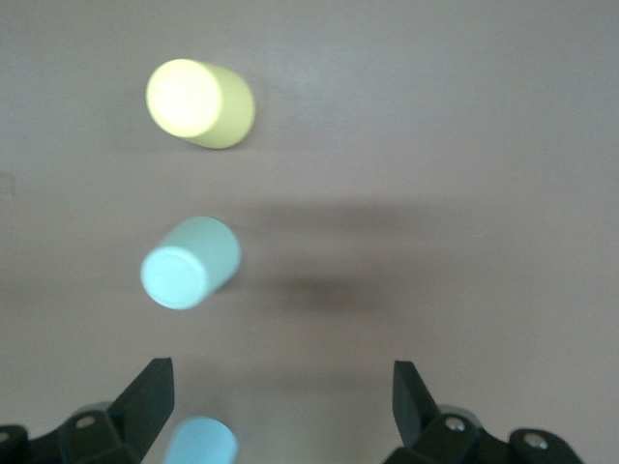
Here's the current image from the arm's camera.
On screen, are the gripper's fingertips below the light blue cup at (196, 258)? Yes.
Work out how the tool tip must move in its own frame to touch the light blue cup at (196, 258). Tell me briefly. Move 8.4 cm left, 2.1 cm up and 15.4 cm forward.
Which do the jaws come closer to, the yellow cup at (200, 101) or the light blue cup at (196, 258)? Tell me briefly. That would be the light blue cup.
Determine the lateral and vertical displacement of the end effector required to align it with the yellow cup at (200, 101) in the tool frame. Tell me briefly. Move the gripper 7.0 cm left and 14.3 cm up.
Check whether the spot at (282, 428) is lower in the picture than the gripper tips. Yes.
